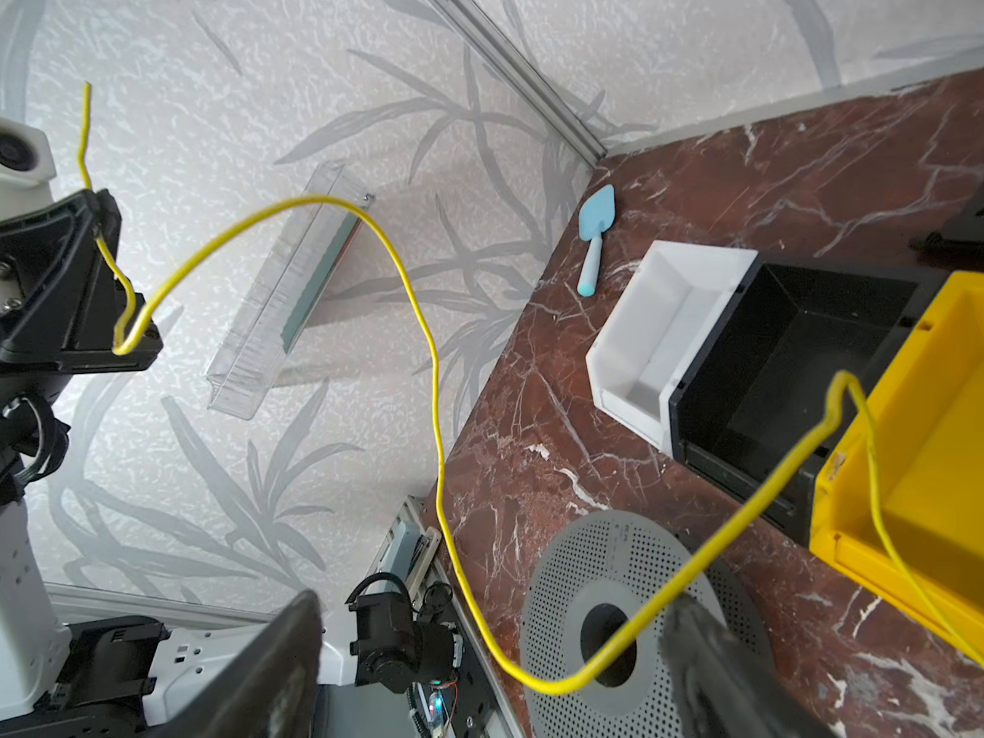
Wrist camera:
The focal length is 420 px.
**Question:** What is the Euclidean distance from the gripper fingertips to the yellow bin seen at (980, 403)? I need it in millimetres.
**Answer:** 366mm

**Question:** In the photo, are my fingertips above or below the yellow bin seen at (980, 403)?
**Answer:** below

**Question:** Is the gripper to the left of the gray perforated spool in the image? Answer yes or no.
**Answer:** yes

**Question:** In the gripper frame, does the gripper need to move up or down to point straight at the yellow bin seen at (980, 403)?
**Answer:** down

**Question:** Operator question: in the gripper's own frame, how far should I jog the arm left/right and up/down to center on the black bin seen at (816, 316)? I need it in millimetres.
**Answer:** right by 295mm / down by 36mm

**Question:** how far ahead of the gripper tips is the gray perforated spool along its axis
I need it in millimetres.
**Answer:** 194mm

